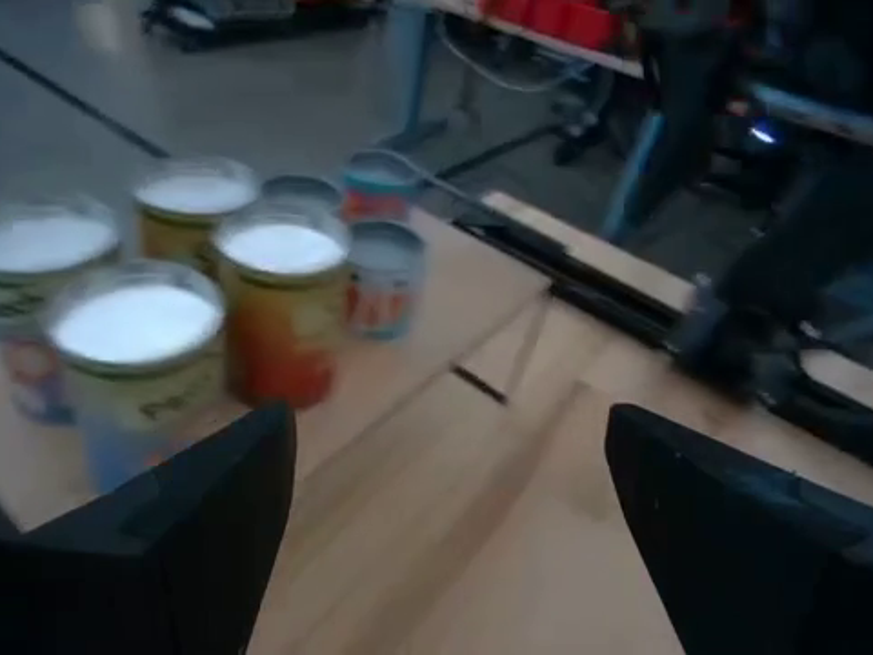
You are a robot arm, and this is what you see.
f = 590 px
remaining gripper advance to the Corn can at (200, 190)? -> 23.5 centimetres
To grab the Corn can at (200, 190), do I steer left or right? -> left
